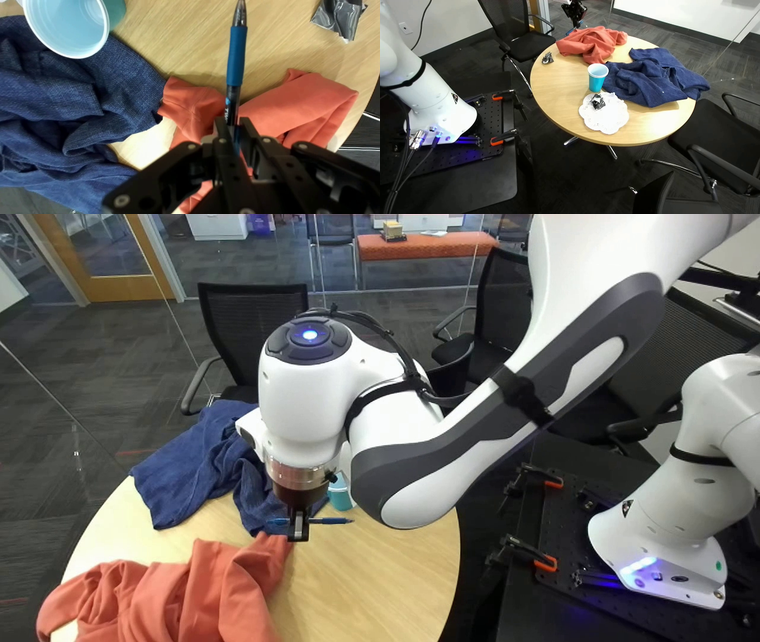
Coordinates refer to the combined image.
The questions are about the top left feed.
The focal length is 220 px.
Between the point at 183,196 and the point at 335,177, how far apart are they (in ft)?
0.245

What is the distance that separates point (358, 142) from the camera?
55.43 inches

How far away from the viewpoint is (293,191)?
0.081 meters

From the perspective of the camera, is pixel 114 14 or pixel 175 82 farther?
pixel 175 82

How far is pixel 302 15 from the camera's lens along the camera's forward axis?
347 mm

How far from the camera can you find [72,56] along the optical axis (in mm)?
272

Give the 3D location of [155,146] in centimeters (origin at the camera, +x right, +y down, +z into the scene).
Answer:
(-8.3, 9.0, 50.3)

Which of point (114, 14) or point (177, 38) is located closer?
point (114, 14)

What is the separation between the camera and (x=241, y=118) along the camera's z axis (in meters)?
0.162

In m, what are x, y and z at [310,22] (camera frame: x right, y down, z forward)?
(0.191, -0.137, 0.351)

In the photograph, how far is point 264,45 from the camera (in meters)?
0.374

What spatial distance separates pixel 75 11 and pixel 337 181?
36.0 centimetres

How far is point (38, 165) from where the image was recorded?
0.505 meters

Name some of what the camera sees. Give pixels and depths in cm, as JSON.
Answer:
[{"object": "blue pen", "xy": [236, 56], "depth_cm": 14.8}]

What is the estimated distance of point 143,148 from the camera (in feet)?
1.665

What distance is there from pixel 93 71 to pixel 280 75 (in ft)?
1.142

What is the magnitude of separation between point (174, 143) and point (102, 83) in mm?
191

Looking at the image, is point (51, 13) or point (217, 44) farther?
point (217, 44)
